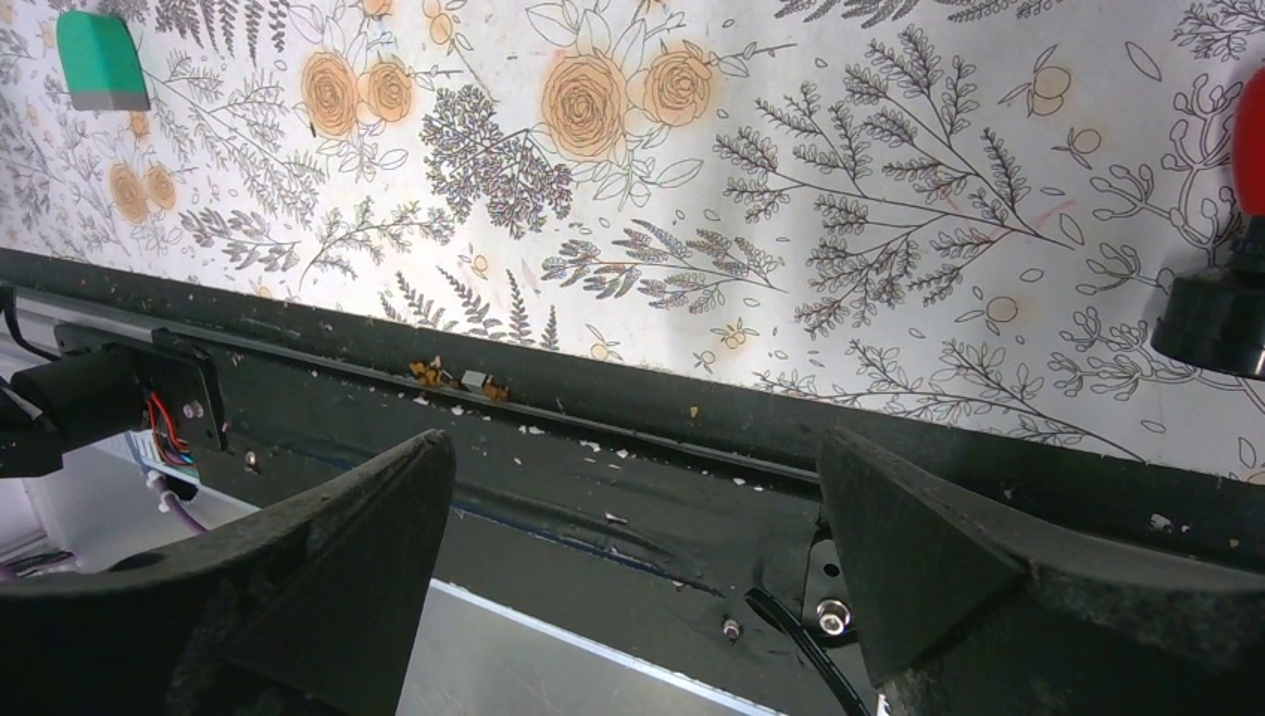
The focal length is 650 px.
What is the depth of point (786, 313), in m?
0.247
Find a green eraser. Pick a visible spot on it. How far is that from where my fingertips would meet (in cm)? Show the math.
Where the fingertips would meet: at (635, 444), depth ≈ 14.9 cm
Green eraser: at (94, 41), depth ≈ 36.0 cm
Forward = object depth - fingertip depth = 36.0 - 14.9 = 21.1 cm
Right of the fingertips ≈ -30.6 cm
Down from the fingertips ≈ -20.1 cm
Straight-line distance = √(forward² + right² + down²) = √(21.1² + (-30.6)² + (-20.1)²) = 42.3 cm
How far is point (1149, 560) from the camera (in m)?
0.074
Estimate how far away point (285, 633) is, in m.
0.081
